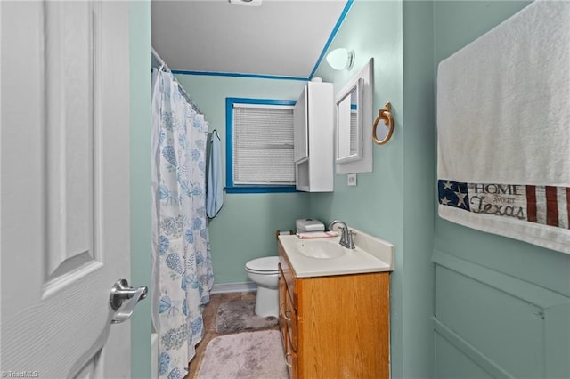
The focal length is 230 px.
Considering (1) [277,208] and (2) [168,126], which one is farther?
(1) [277,208]

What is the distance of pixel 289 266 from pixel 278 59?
6.32ft

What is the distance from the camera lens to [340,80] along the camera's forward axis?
1.71m

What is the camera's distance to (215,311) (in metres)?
2.13

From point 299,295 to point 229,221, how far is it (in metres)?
1.67

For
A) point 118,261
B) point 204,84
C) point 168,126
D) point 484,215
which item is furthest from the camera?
point 204,84

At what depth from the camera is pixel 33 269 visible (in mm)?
308

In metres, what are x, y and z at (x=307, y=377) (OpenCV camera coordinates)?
(0.10, 0.80, 0.98)

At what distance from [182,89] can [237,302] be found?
198 centimetres

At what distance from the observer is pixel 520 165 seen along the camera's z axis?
2.10ft

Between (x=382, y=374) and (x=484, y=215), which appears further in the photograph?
(x=382, y=374)

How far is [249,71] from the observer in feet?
8.02

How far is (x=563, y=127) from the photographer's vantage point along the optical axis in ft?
1.82

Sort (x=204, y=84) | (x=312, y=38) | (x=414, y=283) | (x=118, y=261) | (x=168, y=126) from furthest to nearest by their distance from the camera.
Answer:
1. (x=204, y=84)
2. (x=312, y=38)
3. (x=168, y=126)
4. (x=414, y=283)
5. (x=118, y=261)

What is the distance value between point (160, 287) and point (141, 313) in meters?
0.58

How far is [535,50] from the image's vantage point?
1.98 feet

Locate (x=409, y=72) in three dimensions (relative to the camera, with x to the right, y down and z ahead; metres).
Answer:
(0.55, -0.52, 1.02)

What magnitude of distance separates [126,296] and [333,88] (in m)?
1.86

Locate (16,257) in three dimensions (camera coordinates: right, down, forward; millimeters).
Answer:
(-332, 84, 284)

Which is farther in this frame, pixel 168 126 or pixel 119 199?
pixel 168 126

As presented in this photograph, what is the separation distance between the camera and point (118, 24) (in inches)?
20.9

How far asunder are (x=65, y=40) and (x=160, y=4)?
5.20 feet

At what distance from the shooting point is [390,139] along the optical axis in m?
1.12
